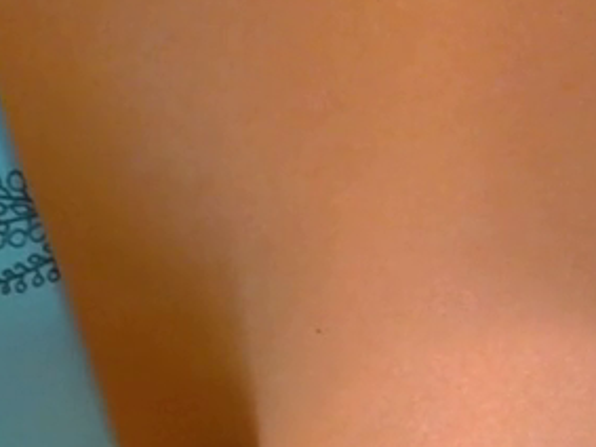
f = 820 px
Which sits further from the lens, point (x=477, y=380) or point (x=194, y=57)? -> Point (x=477, y=380).
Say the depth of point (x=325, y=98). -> Approx. 7.8 centimeters.
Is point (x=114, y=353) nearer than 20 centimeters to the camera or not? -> Yes.
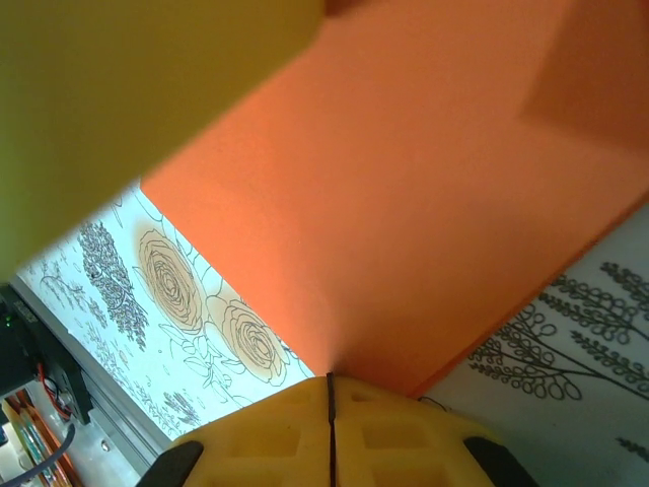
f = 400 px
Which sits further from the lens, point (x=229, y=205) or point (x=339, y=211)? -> Point (x=229, y=205).
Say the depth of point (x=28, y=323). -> Approx. 34.1 centimeters.
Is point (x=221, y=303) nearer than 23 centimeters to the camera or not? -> Yes.
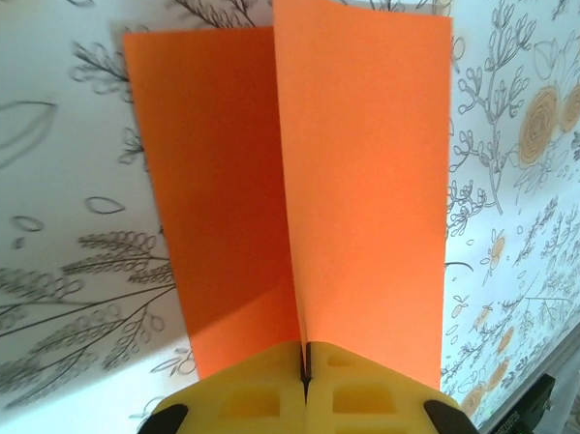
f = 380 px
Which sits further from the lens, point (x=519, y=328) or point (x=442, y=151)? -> Point (x=519, y=328).
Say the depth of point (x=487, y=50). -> Approx. 13.8 centimeters.
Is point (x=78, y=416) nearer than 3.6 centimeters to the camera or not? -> No.
